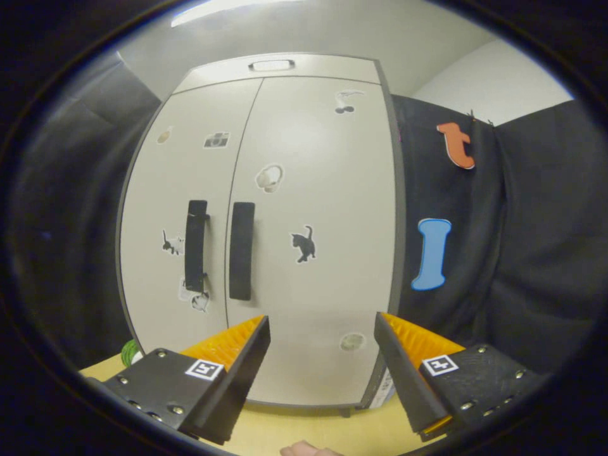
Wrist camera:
[INFO] depth separation point [326, 209] to point [461, 127]: 321 millimeters.
[INFO] depth separation point [204, 152] to point [479, 198]: 269 millimeters.
[INFO] depth separation point [218, 367] to point [368, 91]: 237 millimeters.
[INFO] camera-to-point [205, 263] distance: 297 millimeters.
